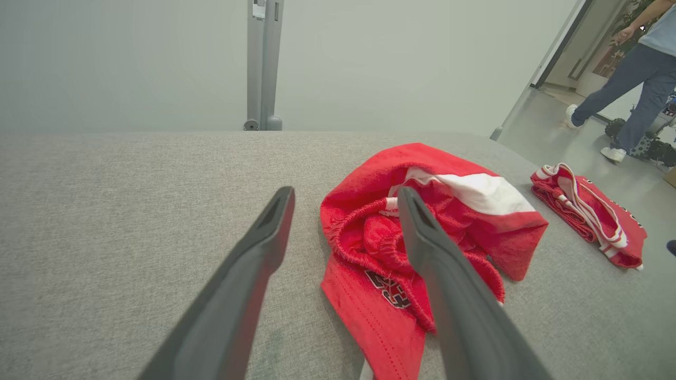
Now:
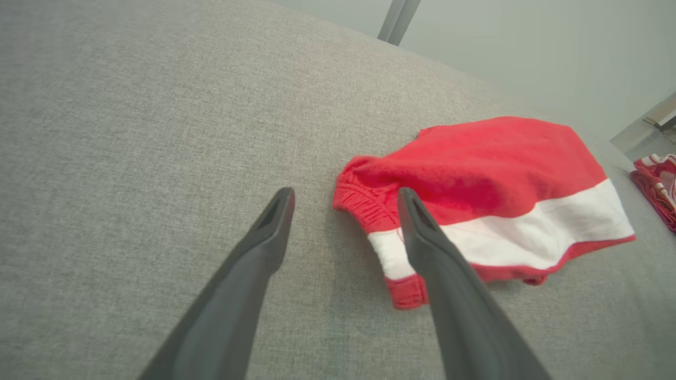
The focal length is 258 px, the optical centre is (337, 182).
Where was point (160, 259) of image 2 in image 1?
out of view
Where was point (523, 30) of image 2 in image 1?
[388, 60]
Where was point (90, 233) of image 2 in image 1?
out of view
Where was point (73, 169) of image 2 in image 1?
out of view
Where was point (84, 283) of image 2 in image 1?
out of view
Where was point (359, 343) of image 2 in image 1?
out of view
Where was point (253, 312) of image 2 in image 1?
on the gripper
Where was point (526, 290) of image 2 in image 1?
out of view
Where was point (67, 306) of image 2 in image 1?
out of view
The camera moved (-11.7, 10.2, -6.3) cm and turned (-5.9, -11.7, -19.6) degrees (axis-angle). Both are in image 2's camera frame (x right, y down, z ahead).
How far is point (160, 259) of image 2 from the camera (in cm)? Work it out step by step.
Match in image 1: out of view, so can't triangulate
Estimated depth ≈ 12.8 cm
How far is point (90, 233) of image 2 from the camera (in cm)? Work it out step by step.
Match in image 1: out of view, so can't triangulate
Estimated depth ≈ 12.3 cm
